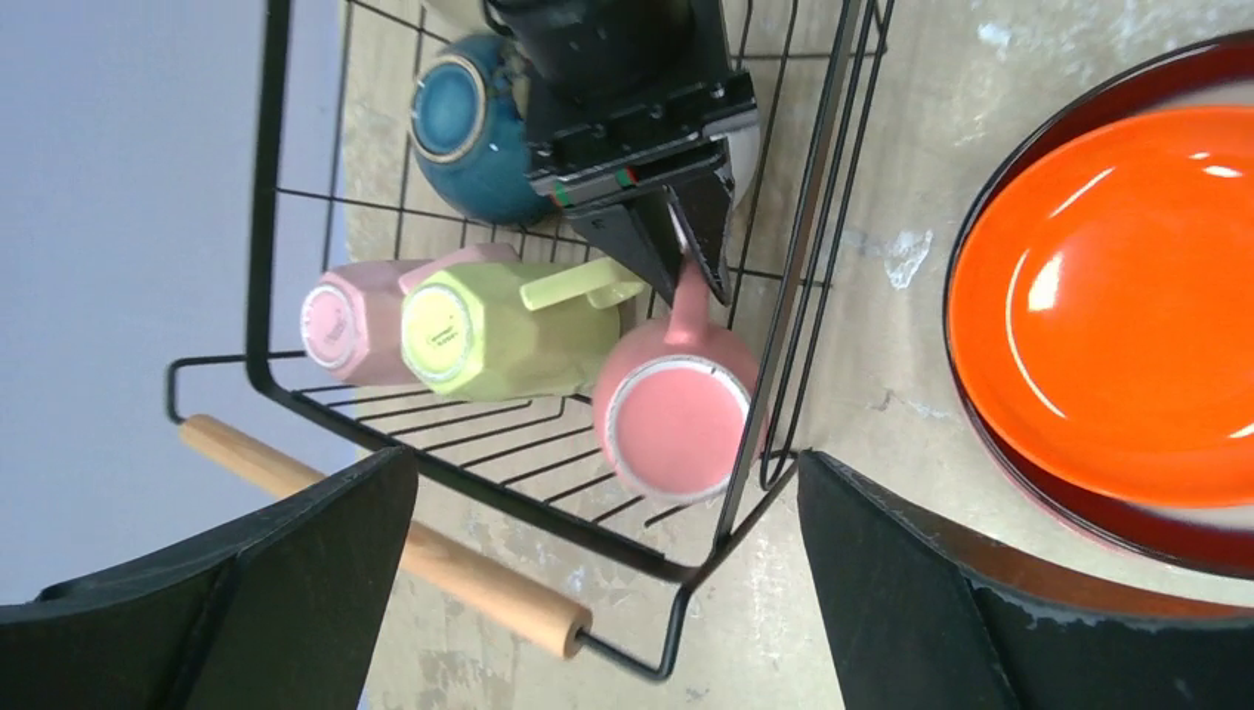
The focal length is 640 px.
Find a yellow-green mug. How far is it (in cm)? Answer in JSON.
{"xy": [510, 329], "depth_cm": 31.4}
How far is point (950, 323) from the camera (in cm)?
28.3
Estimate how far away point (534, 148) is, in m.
0.231
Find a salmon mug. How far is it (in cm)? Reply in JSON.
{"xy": [672, 395], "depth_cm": 25.1}
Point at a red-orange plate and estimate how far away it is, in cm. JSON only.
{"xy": [1103, 281], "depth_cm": 26.0}
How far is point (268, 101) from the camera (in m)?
0.345
